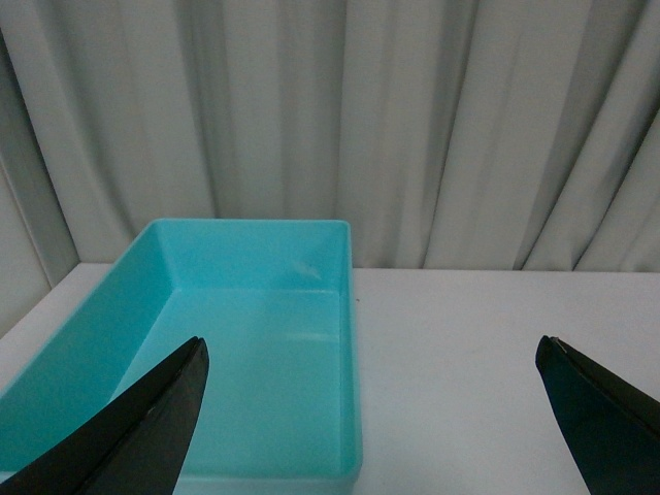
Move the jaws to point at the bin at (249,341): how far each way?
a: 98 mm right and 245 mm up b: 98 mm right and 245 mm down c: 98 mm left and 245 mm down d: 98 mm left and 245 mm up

c

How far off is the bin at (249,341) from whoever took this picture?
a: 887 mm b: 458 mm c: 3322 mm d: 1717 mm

b

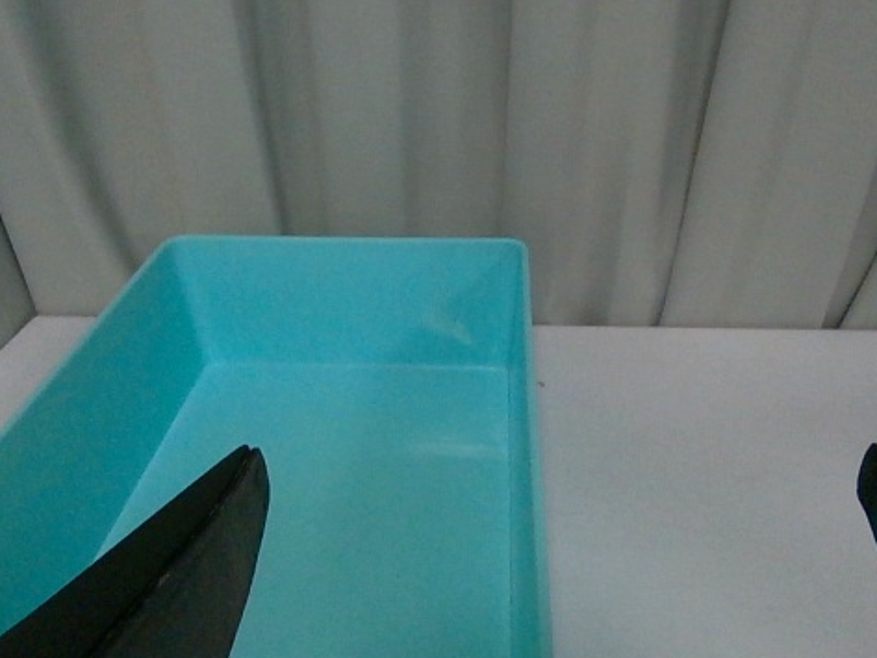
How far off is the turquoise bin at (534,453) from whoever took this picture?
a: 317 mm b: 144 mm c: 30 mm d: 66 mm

a

